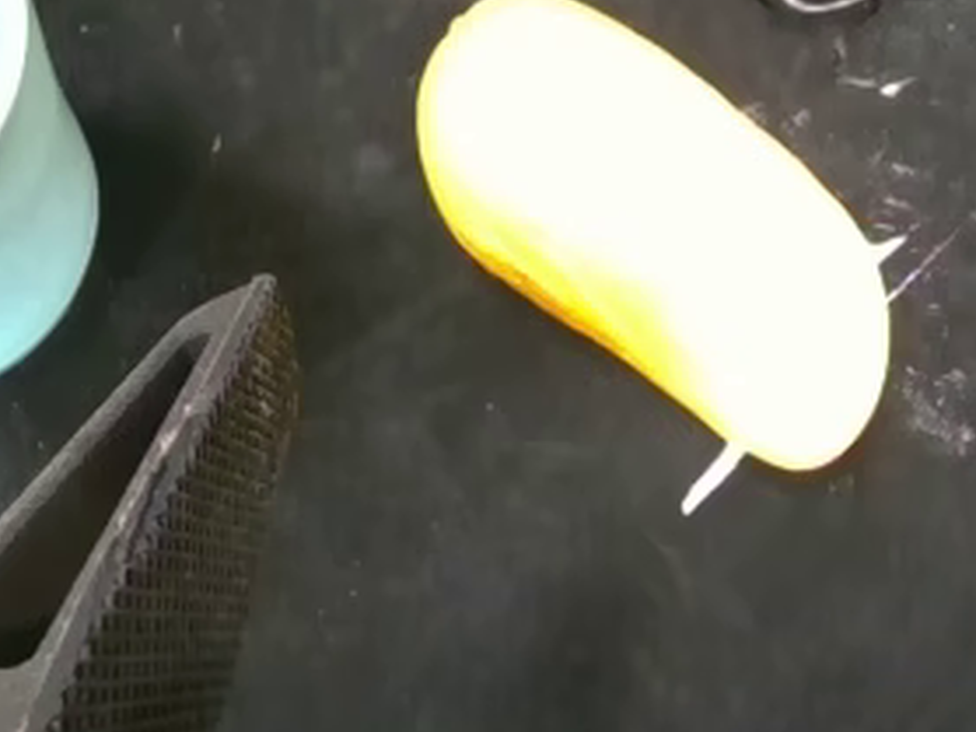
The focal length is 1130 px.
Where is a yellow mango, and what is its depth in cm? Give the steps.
Position in the image: (620, 197)
Edges: (433, 59), (884, 379)
Span in pixels = sqrt((884 - 433)^2 + (379 - 59)^2) = 553 px
True span ≈ 11.5 cm
Depth = focal length * true span / span in pixels = 1130 * 11.5 / 553 = 23.5 cm
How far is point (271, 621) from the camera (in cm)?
22.9
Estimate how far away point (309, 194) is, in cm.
25.1
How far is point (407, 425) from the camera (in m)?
0.24
